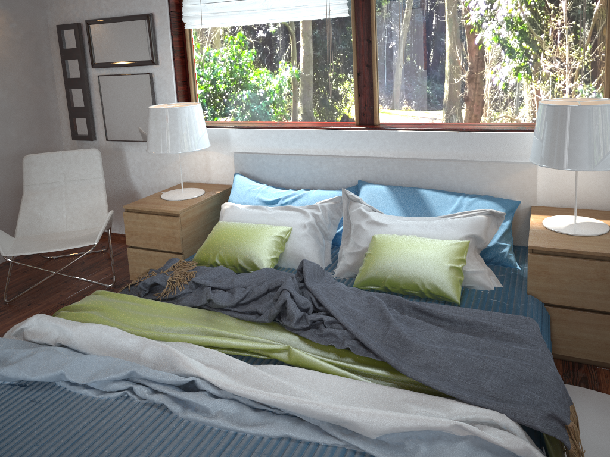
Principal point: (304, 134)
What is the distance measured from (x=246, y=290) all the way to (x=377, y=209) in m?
1.00

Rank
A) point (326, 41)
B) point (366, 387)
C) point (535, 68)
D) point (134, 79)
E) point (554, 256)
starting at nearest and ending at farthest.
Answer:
point (366, 387) → point (554, 256) → point (535, 68) → point (326, 41) → point (134, 79)

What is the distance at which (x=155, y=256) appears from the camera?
3142mm

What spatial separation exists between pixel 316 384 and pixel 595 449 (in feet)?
3.24

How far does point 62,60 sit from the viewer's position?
4.00 meters

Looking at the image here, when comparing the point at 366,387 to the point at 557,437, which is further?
the point at 366,387

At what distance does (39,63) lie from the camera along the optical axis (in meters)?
4.02

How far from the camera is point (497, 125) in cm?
293

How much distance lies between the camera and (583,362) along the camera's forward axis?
7.33 ft

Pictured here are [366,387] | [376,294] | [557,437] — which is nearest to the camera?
[557,437]

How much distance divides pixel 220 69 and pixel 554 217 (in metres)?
2.29

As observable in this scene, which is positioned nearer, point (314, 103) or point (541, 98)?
point (541, 98)

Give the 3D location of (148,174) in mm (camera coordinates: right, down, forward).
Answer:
(-1178, 299, 3901)

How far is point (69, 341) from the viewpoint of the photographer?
193 cm

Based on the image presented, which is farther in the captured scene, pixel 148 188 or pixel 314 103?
pixel 148 188

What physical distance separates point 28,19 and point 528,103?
3.55 metres

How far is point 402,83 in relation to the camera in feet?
10.3

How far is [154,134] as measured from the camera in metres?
3.17

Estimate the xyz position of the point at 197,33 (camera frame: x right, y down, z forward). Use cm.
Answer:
(-76, -71, 368)

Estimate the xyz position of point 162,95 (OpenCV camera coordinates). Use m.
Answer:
(-1.02, -0.28, 3.72)

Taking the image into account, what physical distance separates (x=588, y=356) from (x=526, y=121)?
3.99ft

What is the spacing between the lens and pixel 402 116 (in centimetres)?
316
